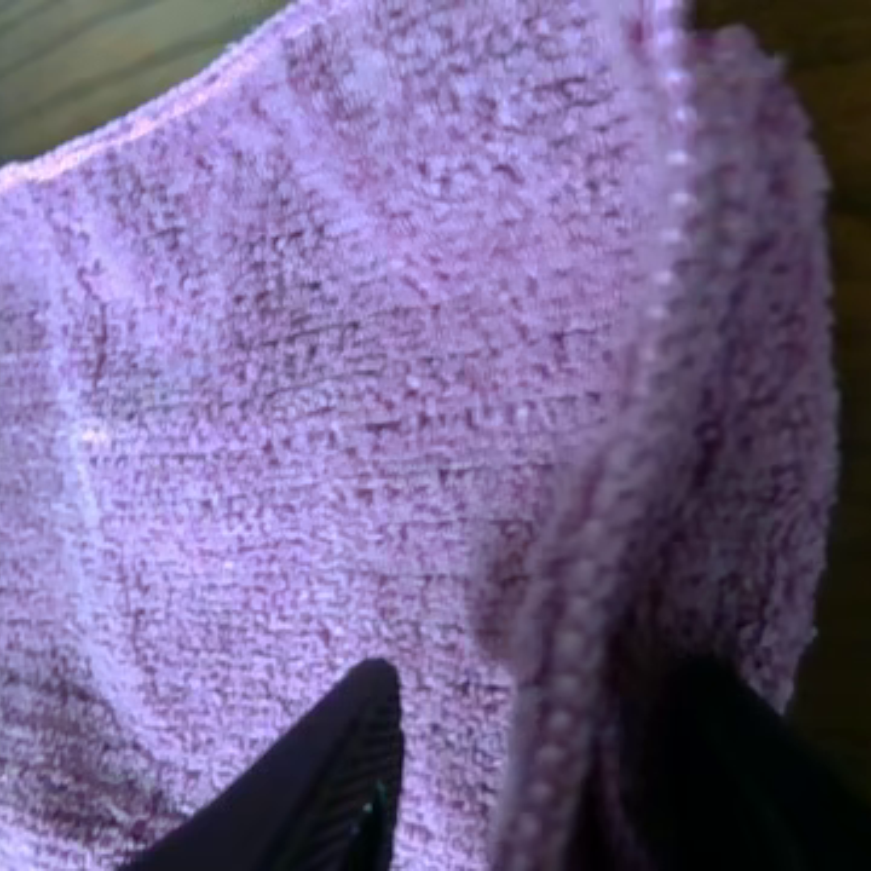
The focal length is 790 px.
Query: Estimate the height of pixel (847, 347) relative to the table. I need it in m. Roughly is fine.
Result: 0.00 m
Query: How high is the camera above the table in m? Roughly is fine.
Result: 0.09 m
